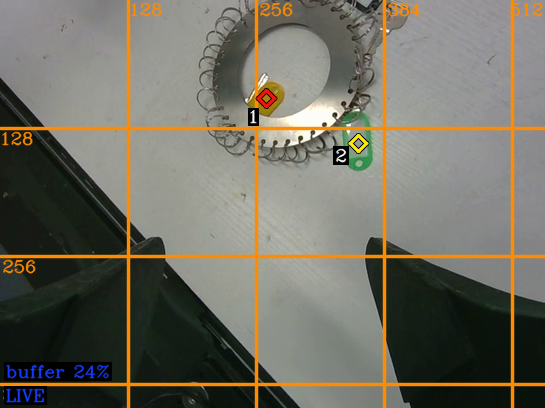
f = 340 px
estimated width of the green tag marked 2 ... 2.3 cm
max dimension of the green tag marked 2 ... 4.8 cm
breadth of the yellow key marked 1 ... 2.8 cm
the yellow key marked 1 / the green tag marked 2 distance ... 9.2 cm
